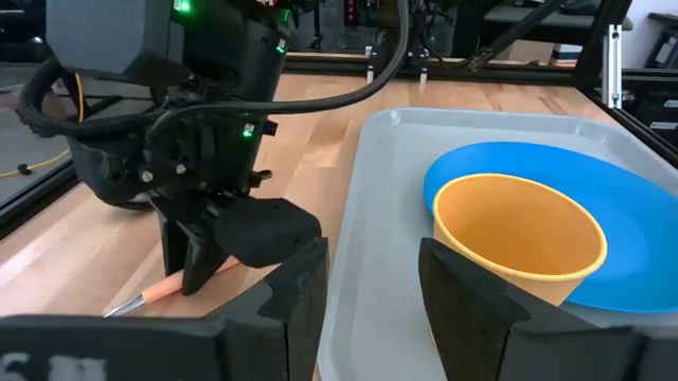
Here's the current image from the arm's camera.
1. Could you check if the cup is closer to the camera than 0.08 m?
no
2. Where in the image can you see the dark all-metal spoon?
not visible
